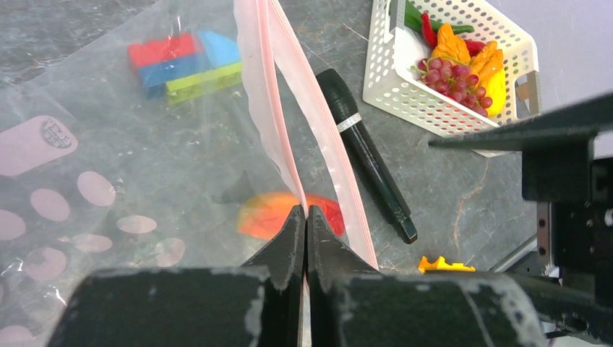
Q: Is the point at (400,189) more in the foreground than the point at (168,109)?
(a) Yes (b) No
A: b
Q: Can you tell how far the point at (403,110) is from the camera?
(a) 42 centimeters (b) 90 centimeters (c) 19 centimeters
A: a
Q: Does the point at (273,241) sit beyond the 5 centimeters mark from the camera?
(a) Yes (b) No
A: a
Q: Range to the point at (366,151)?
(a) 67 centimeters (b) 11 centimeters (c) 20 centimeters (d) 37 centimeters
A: d
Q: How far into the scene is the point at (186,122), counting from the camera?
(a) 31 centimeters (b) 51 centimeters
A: a
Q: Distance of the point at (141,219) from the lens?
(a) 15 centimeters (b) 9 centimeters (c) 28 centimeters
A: c
